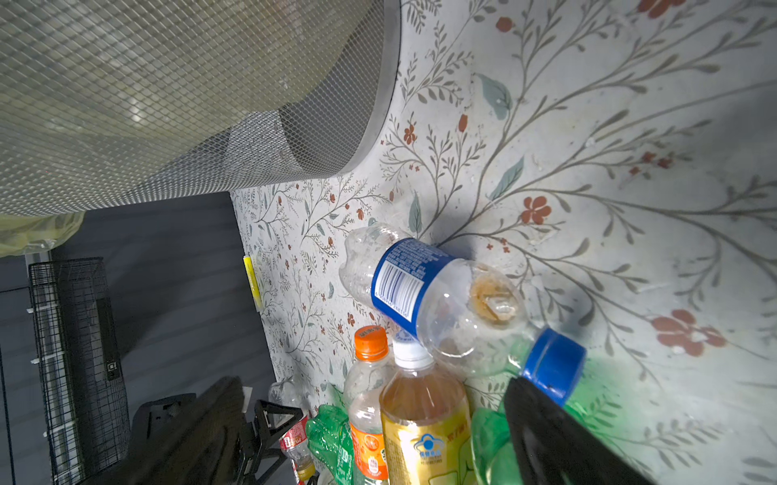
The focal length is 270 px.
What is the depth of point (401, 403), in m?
0.19
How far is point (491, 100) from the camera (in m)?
0.16
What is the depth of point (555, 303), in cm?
15.2
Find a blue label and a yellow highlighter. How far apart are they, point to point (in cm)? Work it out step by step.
Blue label: at (411, 263), depth ≈ 16.9 cm
Yellow highlighter: at (247, 258), depth ≈ 66.1 cm
Difference in the image plane ≈ 33.7 cm
Depth difference = 66.1 - 16.9 = 49.2 cm
Straight-line distance = sqrt(difference in the image plane^2 + depth difference^2) = sqrt(33.7^2 + 49.2^2) = 59.6 cm
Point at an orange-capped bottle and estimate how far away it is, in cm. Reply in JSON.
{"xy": [373, 369], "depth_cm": 24.2}
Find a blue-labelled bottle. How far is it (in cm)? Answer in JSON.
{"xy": [468, 304], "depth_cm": 14.0}
